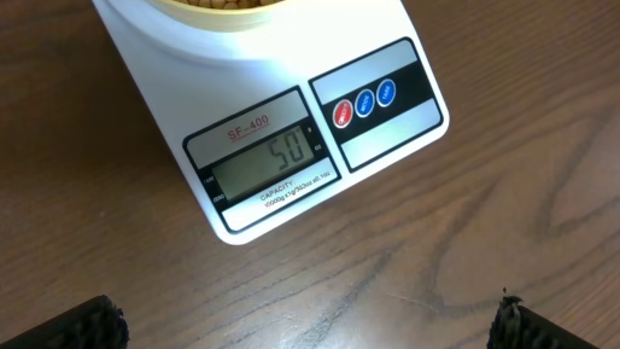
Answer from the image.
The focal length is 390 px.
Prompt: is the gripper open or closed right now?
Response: it's open

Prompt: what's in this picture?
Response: a white digital kitchen scale sits on a brown wood-grain table with a yellowish container of small tan beans on top, and two black gripper fingers show at the bottom corners.

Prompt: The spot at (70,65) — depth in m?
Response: 0.208m.

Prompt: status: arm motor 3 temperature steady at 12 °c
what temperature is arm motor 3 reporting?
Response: arm motor 3 is at 12 °c.

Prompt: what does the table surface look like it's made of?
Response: wood, or something wood-look

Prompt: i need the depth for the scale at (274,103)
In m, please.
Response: 0.206m.

